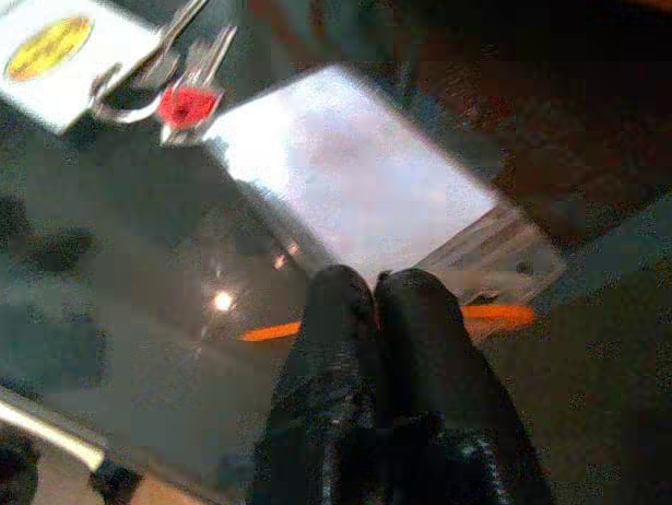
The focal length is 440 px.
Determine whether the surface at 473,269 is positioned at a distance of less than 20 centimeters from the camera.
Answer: yes
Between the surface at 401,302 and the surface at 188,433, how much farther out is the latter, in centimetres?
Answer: about 4.0 centimeters
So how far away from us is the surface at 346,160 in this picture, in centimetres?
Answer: about 13.7 centimeters
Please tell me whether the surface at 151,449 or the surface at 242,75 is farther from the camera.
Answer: the surface at 242,75
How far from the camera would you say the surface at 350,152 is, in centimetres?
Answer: about 13.8 centimeters
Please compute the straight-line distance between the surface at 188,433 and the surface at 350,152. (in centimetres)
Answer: about 9.4 centimeters
